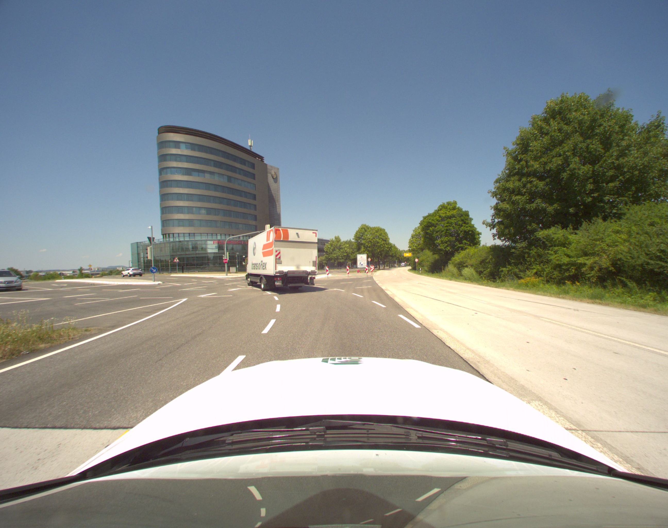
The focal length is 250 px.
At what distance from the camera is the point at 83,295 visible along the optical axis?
1414 cm

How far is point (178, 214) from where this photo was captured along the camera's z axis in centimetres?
6778

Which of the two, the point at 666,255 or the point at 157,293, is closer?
the point at 666,255

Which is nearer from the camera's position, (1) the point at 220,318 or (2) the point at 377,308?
(1) the point at 220,318

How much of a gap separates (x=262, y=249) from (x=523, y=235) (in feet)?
64.8

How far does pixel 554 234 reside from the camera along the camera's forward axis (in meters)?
16.3

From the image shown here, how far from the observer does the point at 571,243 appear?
15.7m

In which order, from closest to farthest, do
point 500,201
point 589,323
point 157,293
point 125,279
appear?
point 589,323, point 157,293, point 500,201, point 125,279

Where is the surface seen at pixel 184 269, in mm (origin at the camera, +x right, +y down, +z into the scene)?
(-38665, 1756, 62829)

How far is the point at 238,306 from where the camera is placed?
970cm

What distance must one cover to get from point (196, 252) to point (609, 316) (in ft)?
231

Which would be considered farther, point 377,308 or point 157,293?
point 157,293

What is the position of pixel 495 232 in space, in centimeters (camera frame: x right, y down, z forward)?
(1472, -274, 2341)

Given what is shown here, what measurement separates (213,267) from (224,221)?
17.5 meters

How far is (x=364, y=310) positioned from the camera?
325 inches

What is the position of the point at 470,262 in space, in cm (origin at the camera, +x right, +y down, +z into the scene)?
(1439, -5, 2736)

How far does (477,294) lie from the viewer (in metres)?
12.5

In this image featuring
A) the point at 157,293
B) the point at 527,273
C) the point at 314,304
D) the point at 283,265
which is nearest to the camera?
the point at 314,304

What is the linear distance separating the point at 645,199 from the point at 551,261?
6.02m

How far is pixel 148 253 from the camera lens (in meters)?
23.0

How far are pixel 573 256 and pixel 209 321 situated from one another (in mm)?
19474

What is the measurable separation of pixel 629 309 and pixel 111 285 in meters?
33.2

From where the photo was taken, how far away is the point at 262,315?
771cm
